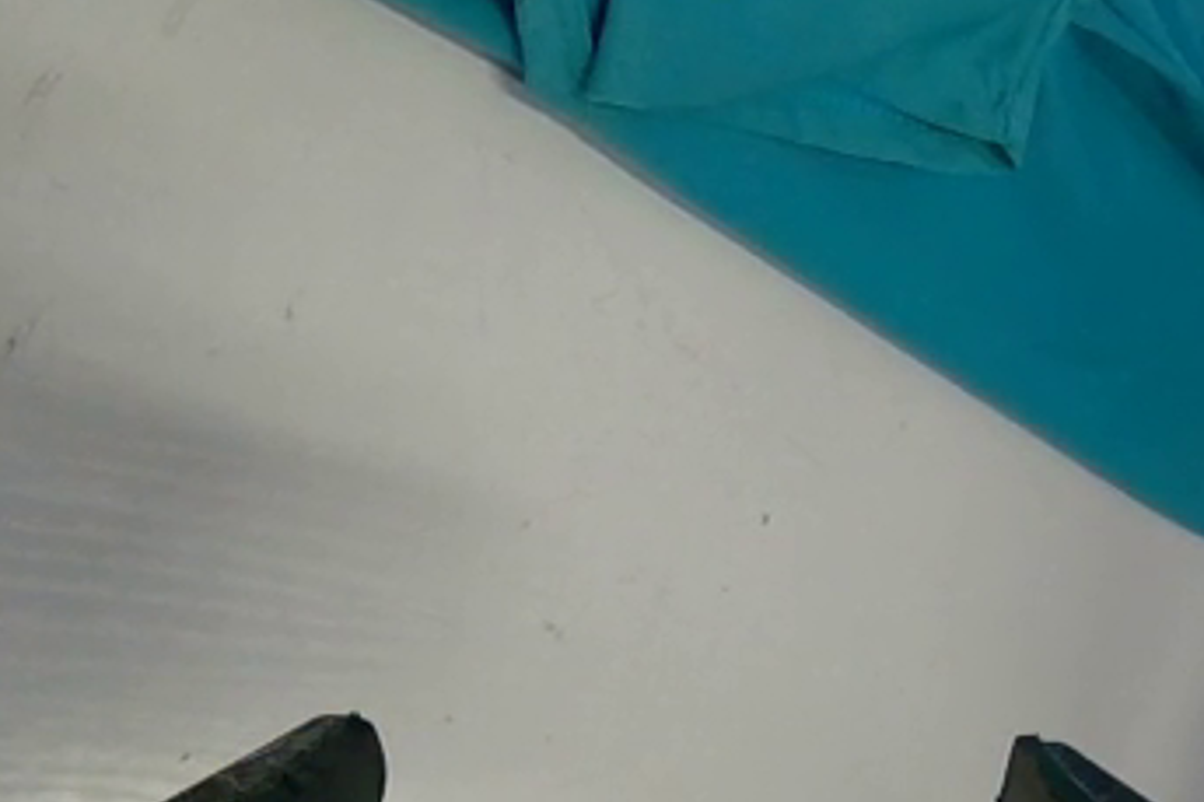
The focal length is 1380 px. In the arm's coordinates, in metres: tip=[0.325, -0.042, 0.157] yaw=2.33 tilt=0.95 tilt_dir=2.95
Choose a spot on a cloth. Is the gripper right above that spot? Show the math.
Cloth: pixel (890, 5)
Where the gripper would land: (83, 486)
Offset right in the image ≈ 0.178 m
Offset up in the image ≈ 0.080 m
Image right, in the arm's axes = (cos(yaw), sin(yaw)) = (cos(2.33), sin(2.33)) = (-0.688, 0.725)
Image up, in the arm's axes = (-sin(yaw), cos(yaw)) = (-0.725, -0.688)
Move = offset right × image right + offset up × image up = 0.178 × (-0.688, 0.725) + 0.080 × (-0.725, -0.688) = (-0.180, 0.074) m
Target = tip + move = (0.325, -0.042) + (-0.180, 0.074) = (0.145, 0.032) m
Distance to move = √((-0.180)² + 0.074²) = 0.195 m
Lined up (within 0.02 m)? 0.195 ≥ 0.02, so no
